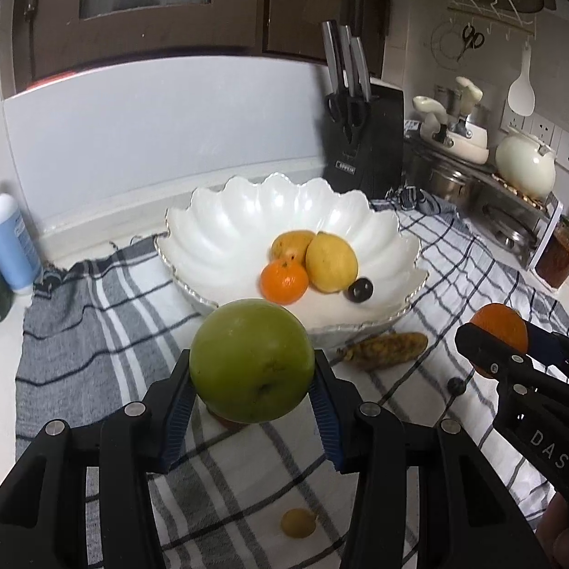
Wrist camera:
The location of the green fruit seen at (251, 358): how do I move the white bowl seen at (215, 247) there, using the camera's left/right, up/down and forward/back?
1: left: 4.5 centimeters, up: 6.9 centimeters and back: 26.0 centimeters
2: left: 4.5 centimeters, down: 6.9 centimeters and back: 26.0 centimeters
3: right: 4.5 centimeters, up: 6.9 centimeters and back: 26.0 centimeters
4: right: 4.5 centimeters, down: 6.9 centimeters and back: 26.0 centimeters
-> 4
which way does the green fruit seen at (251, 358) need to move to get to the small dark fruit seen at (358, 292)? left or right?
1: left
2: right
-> 2
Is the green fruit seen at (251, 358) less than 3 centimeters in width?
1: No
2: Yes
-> 1
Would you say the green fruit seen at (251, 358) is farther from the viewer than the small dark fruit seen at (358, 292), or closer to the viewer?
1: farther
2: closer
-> 2
